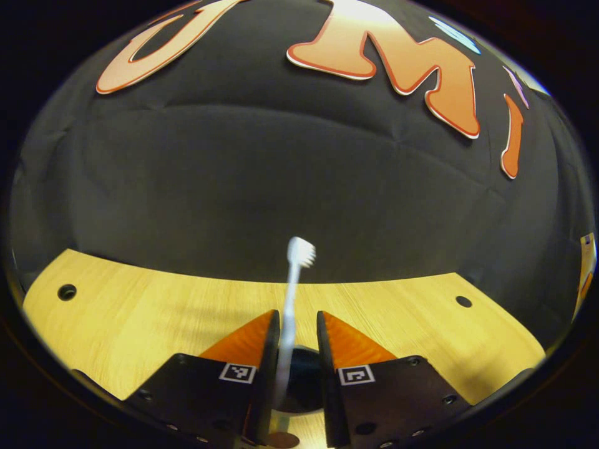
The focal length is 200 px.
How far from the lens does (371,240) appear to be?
1.202 ft

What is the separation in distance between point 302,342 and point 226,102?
0.41m

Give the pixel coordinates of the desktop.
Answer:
(146, 312)

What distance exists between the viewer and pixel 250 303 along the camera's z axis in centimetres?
31.8

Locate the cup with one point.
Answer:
[302,380]

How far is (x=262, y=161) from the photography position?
267mm

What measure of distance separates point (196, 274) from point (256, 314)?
15.5 cm

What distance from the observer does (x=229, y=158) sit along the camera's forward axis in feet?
0.84

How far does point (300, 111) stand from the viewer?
0.780ft

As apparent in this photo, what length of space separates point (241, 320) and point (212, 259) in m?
0.14

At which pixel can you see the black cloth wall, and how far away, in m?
(271, 181), 0.284 m

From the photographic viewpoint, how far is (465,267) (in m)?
0.51

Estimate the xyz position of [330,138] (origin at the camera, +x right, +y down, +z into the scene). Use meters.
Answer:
(0.045, -0.141, 0.263)

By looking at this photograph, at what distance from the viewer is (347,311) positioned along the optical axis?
0.33 metres

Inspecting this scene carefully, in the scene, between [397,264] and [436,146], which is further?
[397,264]

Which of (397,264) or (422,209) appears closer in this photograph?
(422,209)

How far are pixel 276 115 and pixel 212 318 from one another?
358 millimetres

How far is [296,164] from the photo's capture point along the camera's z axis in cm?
27.7

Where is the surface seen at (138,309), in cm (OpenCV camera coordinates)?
(-27.0, 15.9, 22.3)

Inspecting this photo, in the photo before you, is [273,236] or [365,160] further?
[273,236]
